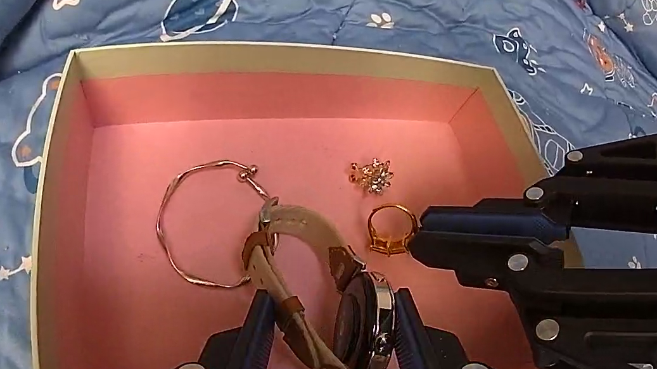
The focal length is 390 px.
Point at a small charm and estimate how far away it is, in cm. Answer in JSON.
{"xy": [375, 176], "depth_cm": 17.9}
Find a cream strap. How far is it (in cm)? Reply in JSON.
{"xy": [287, 219], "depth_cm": 15.4}
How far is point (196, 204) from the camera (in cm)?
15.4
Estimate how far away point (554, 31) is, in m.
0.32
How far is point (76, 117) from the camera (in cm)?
12.5
